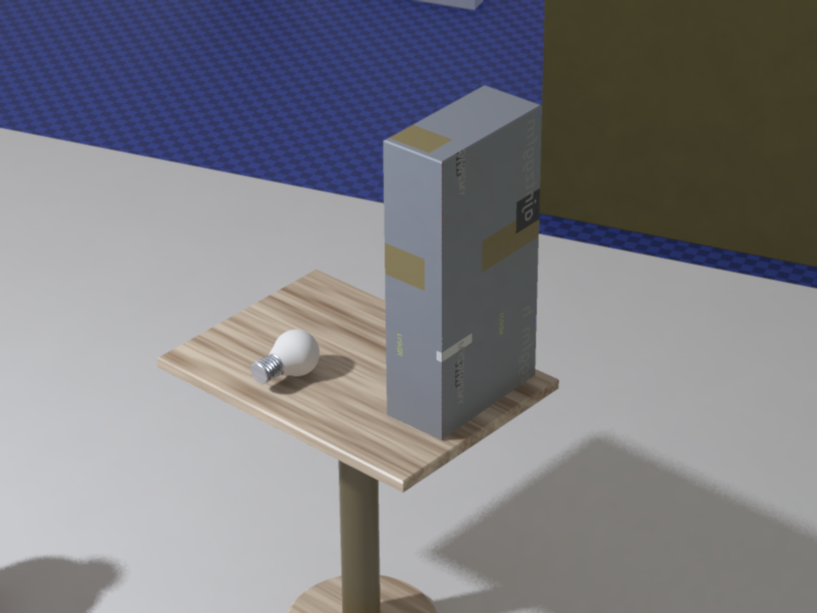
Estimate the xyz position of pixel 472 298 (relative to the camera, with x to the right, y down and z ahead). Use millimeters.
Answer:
(35, -4, 1298)

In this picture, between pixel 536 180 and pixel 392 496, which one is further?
pixel 392 496

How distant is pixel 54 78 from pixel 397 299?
2553 millimetres

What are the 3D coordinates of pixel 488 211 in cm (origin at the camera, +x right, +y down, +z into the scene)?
(4.3, -5.1, 128.2)

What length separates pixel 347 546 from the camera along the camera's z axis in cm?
144.4

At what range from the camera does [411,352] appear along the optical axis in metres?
1.308

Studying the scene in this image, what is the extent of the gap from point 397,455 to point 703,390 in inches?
18.27

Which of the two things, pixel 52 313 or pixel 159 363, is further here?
pixel 52 313

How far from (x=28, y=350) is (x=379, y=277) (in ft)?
0.922

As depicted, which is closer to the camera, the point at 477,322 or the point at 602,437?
the point at 477,322

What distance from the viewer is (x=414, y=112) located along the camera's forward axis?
365.3 cm

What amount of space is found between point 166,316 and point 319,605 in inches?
15.18

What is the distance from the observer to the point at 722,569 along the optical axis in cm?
153.9

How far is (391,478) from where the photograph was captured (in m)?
1.294

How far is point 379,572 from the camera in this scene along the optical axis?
1462 millimetres

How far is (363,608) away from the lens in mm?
1466

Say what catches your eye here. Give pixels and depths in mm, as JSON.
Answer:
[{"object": "bulb", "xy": [288, 357], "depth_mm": 1362}]

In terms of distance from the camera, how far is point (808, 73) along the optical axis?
3101 millimetres
